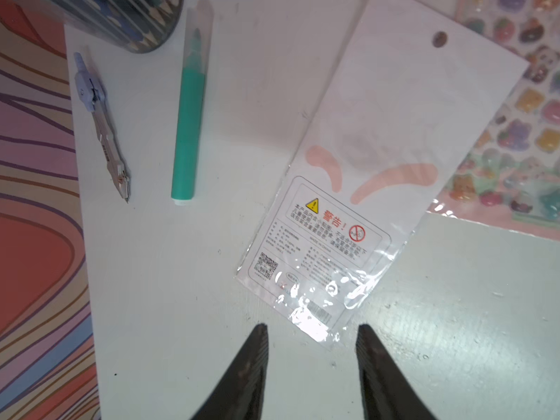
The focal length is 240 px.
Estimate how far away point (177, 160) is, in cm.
18.7
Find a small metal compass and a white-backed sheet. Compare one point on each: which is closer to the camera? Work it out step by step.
Small metal compass: at (100, 120), depth ≈ 20.8 cm
White-backed sheet: at (354, 164), depth ≈ 16.5 cm
Compare the depths: 16.5 < 20.8
Answer: white-backed sheet
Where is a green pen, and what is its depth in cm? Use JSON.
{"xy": [187, 120], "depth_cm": 18.1}
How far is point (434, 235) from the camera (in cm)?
16.0
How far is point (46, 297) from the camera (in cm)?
25.5
